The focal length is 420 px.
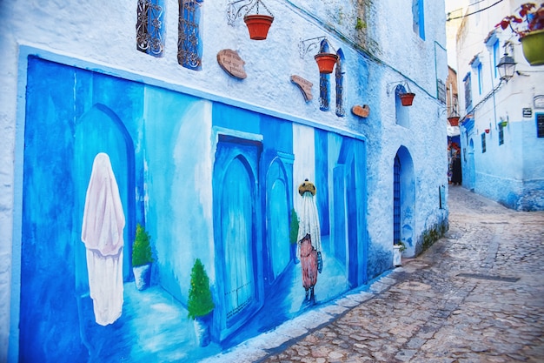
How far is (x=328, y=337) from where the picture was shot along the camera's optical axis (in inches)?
205

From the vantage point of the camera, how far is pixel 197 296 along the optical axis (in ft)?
13.5

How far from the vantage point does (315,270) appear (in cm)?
622

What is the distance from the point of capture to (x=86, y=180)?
10.4ft

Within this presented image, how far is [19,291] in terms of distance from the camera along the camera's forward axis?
2727mm

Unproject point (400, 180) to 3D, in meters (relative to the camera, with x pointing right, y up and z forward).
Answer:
(3.17, 0.02, 10.45)

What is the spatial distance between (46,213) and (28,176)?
283 mm

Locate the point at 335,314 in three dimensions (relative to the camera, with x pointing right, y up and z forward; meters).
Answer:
(0.91, -1.92, 6.11)

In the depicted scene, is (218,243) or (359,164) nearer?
(218,243)

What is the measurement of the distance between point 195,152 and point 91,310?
1.71 m

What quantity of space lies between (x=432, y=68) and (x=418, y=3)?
5.79 ft

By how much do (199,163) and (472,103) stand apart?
21938 millimetres

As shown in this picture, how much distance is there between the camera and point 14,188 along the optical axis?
8.97 feet

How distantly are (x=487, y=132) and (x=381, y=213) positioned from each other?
1421cm

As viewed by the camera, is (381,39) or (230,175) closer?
(230,175)

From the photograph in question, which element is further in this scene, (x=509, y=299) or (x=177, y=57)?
(x=509, y=299)

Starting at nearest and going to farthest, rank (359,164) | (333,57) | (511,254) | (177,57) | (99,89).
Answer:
(99,89) → (177,57) → (333,57) → (359,164) → (511,254)

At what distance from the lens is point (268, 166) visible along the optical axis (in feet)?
17.3

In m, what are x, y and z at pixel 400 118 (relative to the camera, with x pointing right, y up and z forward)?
(3.10, 1.51, 10.21)

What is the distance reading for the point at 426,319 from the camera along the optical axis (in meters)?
5.90

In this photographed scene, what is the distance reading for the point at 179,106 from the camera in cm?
402

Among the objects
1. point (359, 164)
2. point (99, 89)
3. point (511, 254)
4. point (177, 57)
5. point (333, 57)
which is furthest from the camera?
point (511, 254)

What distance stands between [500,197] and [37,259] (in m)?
19.6
